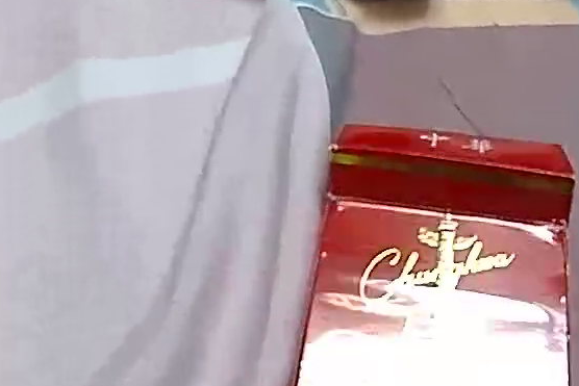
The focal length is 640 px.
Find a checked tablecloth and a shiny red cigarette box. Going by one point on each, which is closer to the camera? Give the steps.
Checked tablecloth: at (48, 220), depth ≈ 14.8 cm
Shiny red cigarette box: at (428, 355), depth ≈ 12.6 cm
Depths: 12.6 < 14.8
Answer: shiny red cigarette box
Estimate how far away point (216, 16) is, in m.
0.18
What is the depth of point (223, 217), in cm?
15.2
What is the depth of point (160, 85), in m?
0.17
